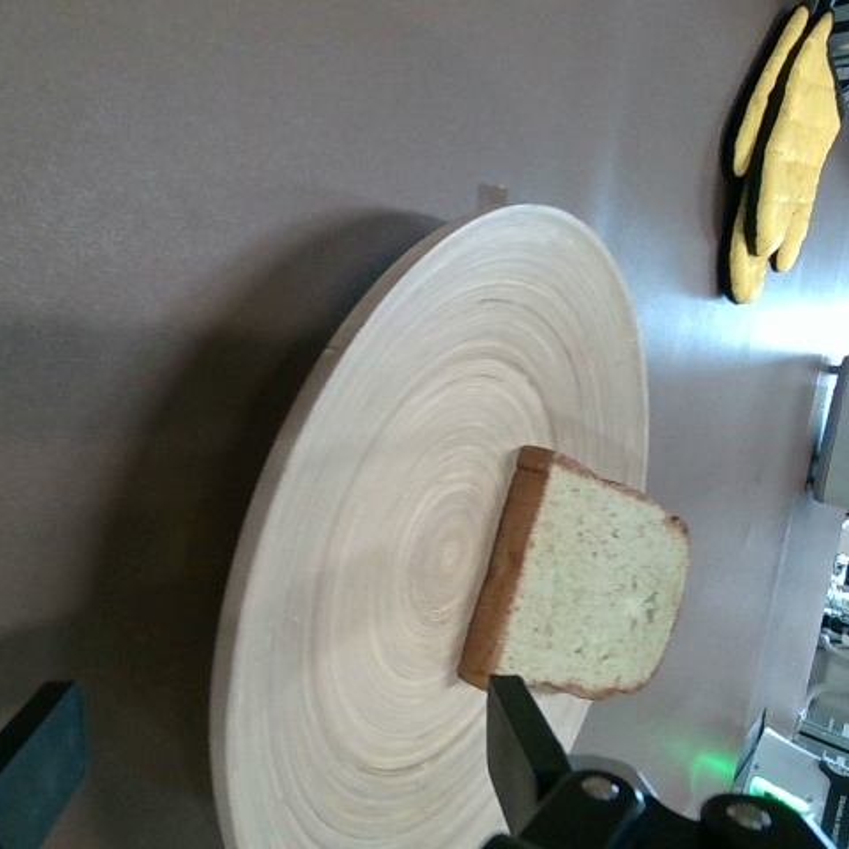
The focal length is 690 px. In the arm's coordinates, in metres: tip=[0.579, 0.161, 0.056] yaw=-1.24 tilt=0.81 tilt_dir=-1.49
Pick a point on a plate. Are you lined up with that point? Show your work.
Plate: pixel (377, 584)
Going straight down, the gripper lands at: (228, 653)
Offset right in the image ≈ 0.092 m
Offset up in the image ≈ -0.026 m (as if seen from straight overhead; perspective puts the point's pixel above the landing spot)
Image right, in the arm's axes = (cos(yaw), sin(yaw)) = (cos(-1.24), sin(-1.24)) = (0.325, -0.946)
Image up, in the arm's axes = (-sin(yaw), cos(yaw)) = (0.946, 0.325)
Move = offset right * image right + offset up * image up = 0.092 * (0.325, -0.946) + (-0.026) * (0.946, 0.325) = (0.005, -0.095) m
Goal = tip + move = (0.579, 0.161) + (0.005, -0.095) = (0.584, 0.066) m
Distance to move = sqrt(0.005^2 + (-0.095)^2) = 0.095 m
Lined up (within 0.02 m)? 0.095 >= 0.02, so no
